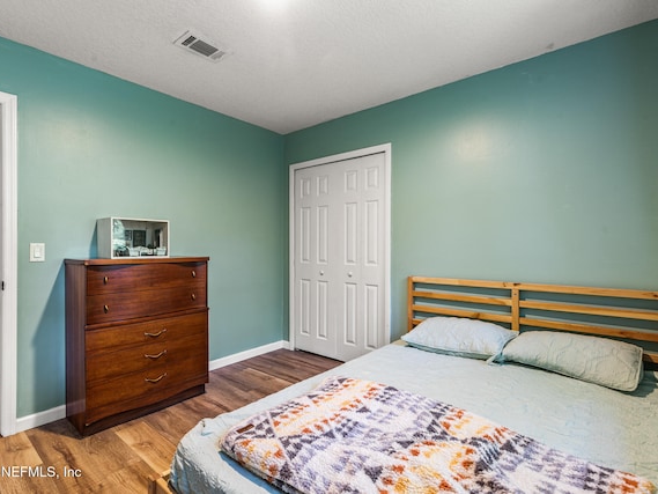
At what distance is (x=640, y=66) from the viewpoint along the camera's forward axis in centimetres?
197

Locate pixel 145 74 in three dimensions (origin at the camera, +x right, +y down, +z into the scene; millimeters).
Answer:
(-1375, -1288, 2485)

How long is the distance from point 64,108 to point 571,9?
125 inches

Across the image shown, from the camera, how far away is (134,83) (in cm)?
262

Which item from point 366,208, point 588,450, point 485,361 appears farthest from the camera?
point 366,208

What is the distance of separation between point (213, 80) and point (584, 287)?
2.97 metres

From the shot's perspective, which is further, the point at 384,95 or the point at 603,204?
the point at 384,95

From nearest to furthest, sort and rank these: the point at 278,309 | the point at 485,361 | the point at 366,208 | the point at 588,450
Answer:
the point at 588,450
the point at 485,361
the point at 366,208
the point at 278,309

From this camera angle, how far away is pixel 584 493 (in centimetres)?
90

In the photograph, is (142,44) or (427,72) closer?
(142,44)

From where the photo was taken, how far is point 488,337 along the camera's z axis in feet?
6.95

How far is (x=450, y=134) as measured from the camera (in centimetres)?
268

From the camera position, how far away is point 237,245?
11.1ft

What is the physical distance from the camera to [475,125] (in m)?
2.55

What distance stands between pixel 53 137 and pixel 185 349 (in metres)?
1.72

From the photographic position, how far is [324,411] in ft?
4.14

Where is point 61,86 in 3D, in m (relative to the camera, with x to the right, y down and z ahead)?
(-1.82, -1.09, 2.26)

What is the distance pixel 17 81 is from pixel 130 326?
5.57 ft

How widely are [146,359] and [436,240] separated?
233 cm

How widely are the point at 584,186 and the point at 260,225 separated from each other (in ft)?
9.18

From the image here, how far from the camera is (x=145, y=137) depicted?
269cm

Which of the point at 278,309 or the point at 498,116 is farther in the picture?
the point at 278,309

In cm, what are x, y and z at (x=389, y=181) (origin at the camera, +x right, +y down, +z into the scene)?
(54, -59, 301)
